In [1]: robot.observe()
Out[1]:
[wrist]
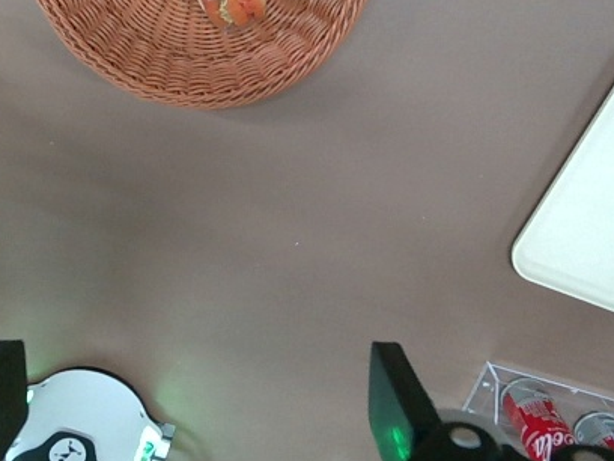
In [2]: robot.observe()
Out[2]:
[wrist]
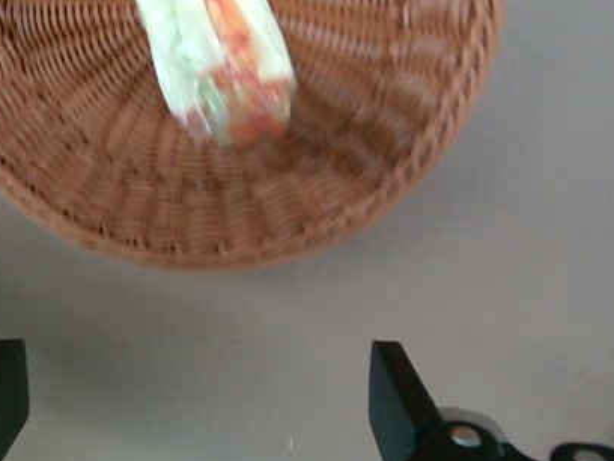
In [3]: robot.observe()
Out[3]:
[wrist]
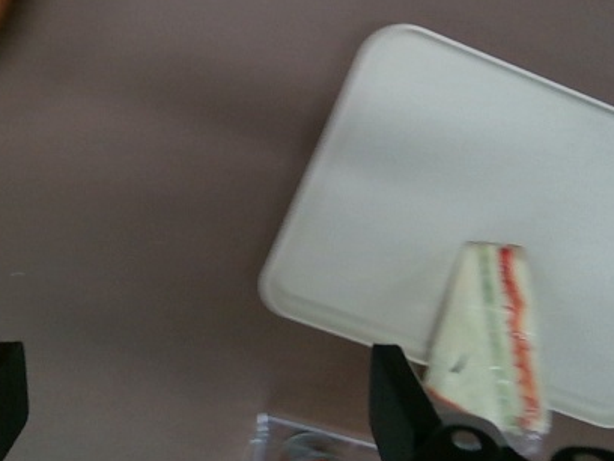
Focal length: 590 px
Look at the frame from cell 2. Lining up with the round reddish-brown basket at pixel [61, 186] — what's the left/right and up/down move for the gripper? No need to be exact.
Adjust 9 cm left and 1 cm up.
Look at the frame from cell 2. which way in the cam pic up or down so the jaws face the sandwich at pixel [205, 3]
Up, in its own frame.
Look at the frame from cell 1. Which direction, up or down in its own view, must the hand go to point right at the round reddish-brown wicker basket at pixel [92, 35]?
Up, in the image.
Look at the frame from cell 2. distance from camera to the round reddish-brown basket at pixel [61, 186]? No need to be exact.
Roughly 32 cm from the viewpoint.
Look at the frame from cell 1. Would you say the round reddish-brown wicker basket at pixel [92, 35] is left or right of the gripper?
Left.
